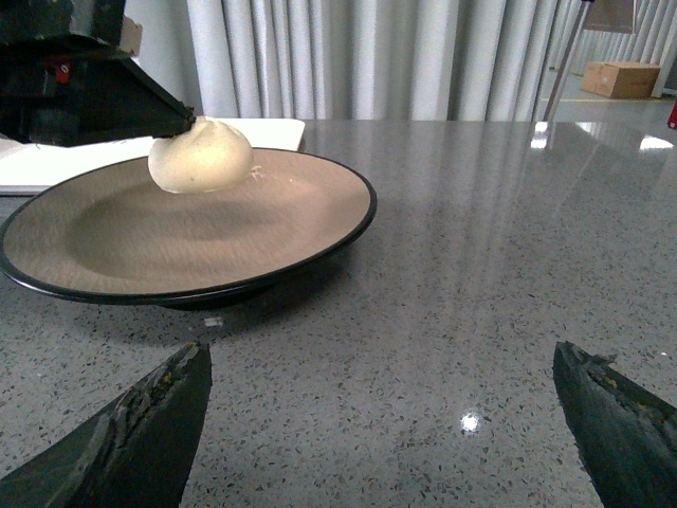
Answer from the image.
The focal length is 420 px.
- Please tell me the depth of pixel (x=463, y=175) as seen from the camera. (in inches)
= 17.9
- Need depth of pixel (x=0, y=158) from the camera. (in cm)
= 48.9
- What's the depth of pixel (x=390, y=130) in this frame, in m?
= 0.618
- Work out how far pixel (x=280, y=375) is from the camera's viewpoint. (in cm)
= 20.6
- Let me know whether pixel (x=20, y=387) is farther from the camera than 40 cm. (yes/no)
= No
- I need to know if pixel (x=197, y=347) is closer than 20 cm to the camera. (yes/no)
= Yes
